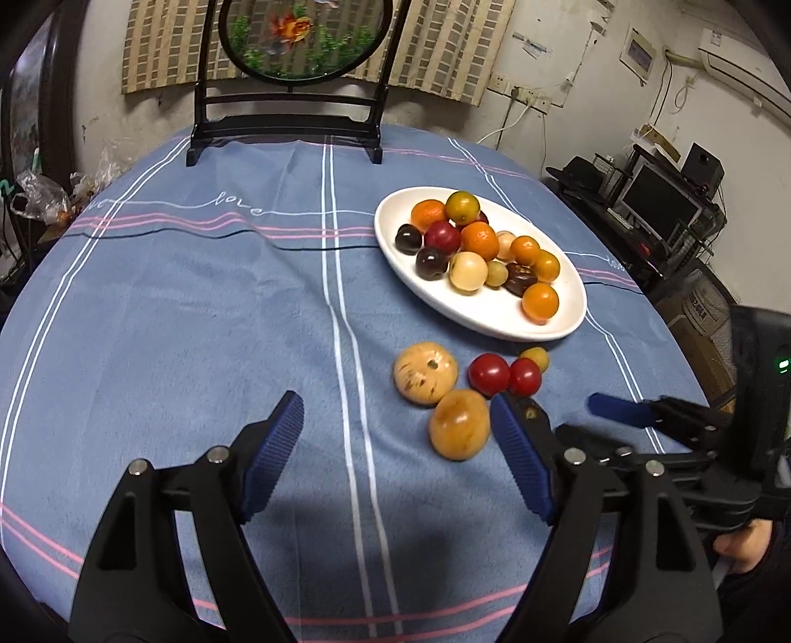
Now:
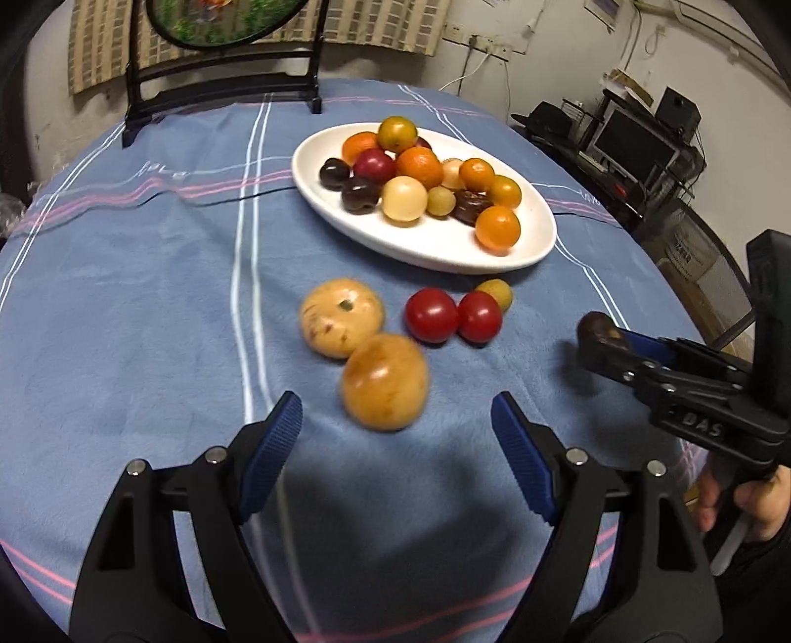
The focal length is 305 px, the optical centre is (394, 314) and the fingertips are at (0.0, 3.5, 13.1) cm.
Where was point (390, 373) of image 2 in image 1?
[469, 420]
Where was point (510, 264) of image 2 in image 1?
[549, 335]
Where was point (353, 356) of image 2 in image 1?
[441, 405]
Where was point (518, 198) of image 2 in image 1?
[557, 271]
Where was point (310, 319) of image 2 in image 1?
[407, 374]
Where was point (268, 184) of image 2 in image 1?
[347, 239]
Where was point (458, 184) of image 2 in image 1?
[509, 256]
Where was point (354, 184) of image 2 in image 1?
[428, 253]
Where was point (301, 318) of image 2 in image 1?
[398, 371]
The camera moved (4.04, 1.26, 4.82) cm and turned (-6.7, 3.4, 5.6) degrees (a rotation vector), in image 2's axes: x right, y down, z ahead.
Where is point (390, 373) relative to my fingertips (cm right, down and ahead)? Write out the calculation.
Same point in image 1: (469, 420)
Lens distortion: too large to triangulate
Depth by eye ≈ 12.5 cm
Right of the camera = (x − centre x) × depth / focal length = (390 − 394) × 12.5 / 305 = -0.2 cm
Down from the camera = (y − centre y) × depth / focal length = (373 − 314) × 12.5 / 305 = 2.4 cm
Offset = (right, down, depth) − fingertips = (-0.2, 2.4, 12.5) − (0.0, 3.5, 13.1) = (-0.2, -1.1, -0.6) cm
Would the fingertips close on that exact spot? maybe
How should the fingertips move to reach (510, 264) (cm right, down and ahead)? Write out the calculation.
Same point in image 1: (549, 335)
Lens distortion: too large to triangulate
Depth by eye ≈ 19.5 cm
Right of the camera ≈ 7.9 cm
Down from the camera ≈ -3.4 cm
Offset = (right, down, depth) − fingertips = (7.9, -3.4, 19.5) − (0.0, 3.5, 13.1) = (7.9, -6.9, 6.4) cm
Would the fingertips close on that exact spot? no
